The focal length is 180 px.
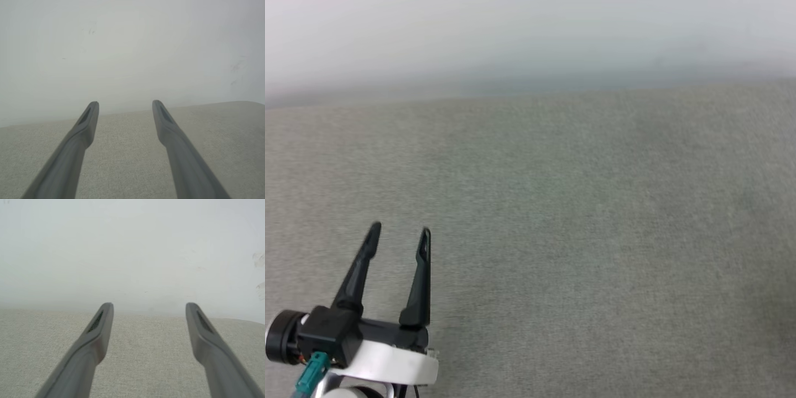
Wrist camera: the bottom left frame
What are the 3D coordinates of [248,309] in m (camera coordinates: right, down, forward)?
(0.394, 0.038, 0.592)

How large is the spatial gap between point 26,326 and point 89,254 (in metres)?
0.260

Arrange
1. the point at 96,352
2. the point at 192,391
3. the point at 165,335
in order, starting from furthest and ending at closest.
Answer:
the point at 165,335
the point at 192,391
the point at 96,352

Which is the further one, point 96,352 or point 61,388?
point 96,352

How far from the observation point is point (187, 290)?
58.3 cm

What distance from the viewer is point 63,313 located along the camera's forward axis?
48.2 centimetres

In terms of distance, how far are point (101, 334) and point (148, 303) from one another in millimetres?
546

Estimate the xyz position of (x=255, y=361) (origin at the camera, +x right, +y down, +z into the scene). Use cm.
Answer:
(22.7, 11.7, 31.8)

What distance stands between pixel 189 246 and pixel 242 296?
0.248 meters

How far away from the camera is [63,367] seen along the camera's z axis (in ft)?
0.231

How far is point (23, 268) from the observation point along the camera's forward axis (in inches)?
24.12

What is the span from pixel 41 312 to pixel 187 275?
423 millimetres

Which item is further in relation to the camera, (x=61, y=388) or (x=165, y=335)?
(x=165, y=335)

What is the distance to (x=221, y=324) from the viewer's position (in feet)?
1.391

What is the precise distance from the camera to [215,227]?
47.7 cm

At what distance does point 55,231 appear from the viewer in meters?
0.535

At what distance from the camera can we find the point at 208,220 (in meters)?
0.470

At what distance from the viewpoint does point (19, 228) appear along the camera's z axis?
1.788ft

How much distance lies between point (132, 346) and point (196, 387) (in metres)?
0.135

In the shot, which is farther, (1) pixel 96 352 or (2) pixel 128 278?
(2) pixel 128 278

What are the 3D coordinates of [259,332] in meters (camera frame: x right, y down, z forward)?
(0.291, 0.078, 0.396)

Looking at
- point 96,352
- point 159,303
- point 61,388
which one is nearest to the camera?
point 61,388
